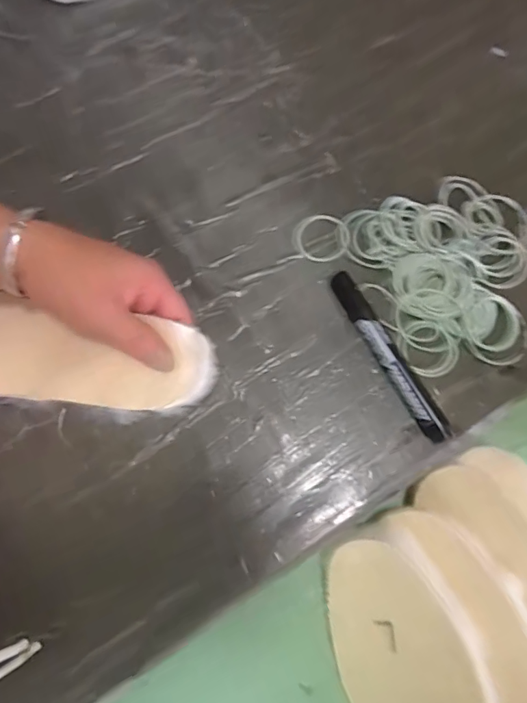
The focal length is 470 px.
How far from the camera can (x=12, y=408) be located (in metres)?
0.34

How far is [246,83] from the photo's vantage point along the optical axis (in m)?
0.43

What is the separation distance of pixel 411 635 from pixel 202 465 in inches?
7.05

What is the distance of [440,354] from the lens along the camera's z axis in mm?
356

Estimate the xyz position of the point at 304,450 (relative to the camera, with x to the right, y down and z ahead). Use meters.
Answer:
(0.030, 0.071, 0.339)

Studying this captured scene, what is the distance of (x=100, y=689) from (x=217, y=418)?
0.19 metres

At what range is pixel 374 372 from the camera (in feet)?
1.17

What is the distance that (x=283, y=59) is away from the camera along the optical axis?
0.43 metres

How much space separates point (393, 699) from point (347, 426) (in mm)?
184

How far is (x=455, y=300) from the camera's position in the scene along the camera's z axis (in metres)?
0.35

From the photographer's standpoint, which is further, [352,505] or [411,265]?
[411,265]

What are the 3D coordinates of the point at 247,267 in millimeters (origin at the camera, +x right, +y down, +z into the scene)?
(-13, -67, 378)

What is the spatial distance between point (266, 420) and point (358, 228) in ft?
0.56

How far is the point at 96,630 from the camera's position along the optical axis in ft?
1.00

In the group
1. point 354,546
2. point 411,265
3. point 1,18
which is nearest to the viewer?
point 354,546

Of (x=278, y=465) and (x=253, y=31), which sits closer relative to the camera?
(x=278, y=465)

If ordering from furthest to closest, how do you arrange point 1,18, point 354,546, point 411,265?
point 1,18, point 411,265, point 354,546

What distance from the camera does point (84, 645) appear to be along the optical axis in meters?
0.30

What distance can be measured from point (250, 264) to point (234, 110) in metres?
0.15

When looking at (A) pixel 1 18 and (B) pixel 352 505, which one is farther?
(A) pixel 1 18

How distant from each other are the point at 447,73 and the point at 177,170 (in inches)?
10.17

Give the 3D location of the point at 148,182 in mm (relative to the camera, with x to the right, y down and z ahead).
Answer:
(-96, -141, 396)

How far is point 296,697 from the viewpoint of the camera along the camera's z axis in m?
0.34
